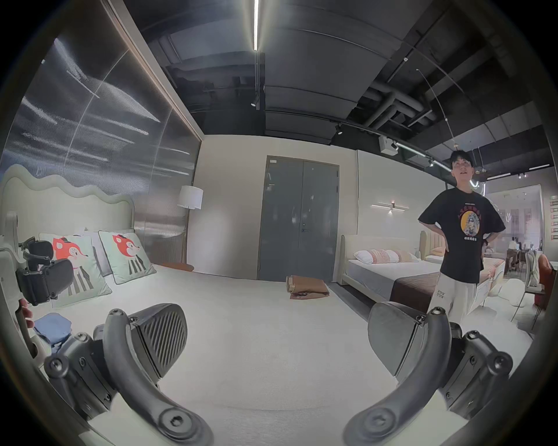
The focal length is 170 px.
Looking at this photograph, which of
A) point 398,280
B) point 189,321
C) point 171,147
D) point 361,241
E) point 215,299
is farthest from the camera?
point 361,241

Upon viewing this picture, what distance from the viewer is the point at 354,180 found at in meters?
3.096

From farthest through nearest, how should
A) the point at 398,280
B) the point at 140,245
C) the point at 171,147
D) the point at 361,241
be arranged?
the point at 361,241
the point at 171,147
the point at 398,280
the point at 140,245

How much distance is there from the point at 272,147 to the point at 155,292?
9.844 ft

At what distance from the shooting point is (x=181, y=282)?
102.0cm

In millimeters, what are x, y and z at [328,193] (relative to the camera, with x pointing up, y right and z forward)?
(584, 951, 3050)

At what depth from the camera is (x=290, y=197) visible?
9.827 ft

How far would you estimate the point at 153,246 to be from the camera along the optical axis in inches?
69.61

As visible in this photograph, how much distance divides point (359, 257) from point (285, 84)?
9.481 ft

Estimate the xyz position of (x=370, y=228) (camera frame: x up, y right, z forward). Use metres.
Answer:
(-0.087, 1.898, 3.079)

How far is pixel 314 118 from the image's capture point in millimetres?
2324

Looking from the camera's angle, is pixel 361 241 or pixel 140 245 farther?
pixel 361 241

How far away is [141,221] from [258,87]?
7.228 ft

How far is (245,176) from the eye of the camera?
293.9 centimetres

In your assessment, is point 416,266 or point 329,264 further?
point 329,264

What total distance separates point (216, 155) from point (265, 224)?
1.667 m

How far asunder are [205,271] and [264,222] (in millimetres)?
1445

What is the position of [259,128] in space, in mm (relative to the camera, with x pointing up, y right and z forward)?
(1944, -405, 2984)

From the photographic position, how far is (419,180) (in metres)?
3.203

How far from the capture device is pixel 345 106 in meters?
1.893

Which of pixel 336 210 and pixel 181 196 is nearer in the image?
pixel 181 196

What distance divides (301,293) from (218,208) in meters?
2.356

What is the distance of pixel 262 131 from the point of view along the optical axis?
9.797 ft
